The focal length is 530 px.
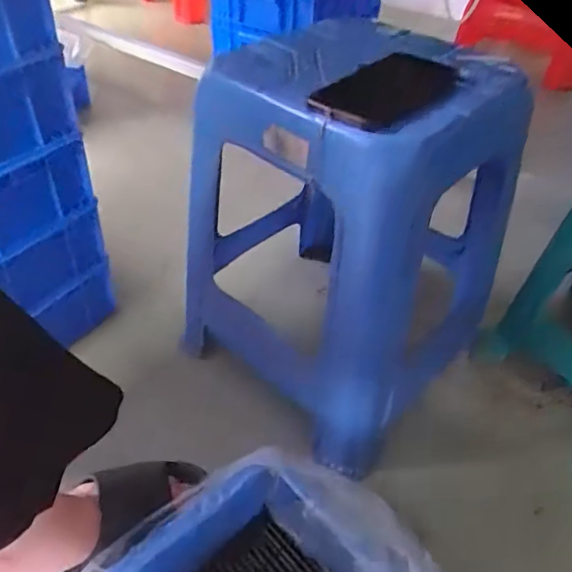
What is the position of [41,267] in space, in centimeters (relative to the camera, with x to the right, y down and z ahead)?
(-32.1, -2.4, 70.5)

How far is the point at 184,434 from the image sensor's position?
2.547ft

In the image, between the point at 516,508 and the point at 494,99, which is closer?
the point at 494,99

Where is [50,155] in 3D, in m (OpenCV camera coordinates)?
(-0.285, -0.158, 0.649)

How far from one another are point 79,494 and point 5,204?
1.134 feet

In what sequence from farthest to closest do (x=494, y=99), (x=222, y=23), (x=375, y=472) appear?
(x=222, y=23), (x=375, y=472), (x=494, y=99)

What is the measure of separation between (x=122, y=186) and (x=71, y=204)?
0.73 meters

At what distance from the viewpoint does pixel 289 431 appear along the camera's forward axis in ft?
2.39

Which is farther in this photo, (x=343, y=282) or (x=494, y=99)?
(x=343, y=282)

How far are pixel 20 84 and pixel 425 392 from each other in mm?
610

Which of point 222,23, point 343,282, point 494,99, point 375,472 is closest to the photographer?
point 494,99

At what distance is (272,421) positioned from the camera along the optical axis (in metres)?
0.74

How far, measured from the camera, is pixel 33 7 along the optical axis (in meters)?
0.57

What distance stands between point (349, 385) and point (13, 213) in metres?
0.47

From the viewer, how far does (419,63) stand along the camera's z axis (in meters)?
0.55

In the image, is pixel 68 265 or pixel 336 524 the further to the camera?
pixel 68 265

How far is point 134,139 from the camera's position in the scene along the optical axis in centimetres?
140.5

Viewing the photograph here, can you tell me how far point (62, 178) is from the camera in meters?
0.68

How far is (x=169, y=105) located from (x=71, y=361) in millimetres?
1113

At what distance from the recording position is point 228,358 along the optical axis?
0.76 meters

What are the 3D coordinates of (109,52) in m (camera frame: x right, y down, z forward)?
(-0.438, -0.582, 1.333)

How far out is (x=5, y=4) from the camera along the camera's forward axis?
0.55 metres

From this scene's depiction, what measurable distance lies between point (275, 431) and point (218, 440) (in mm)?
89
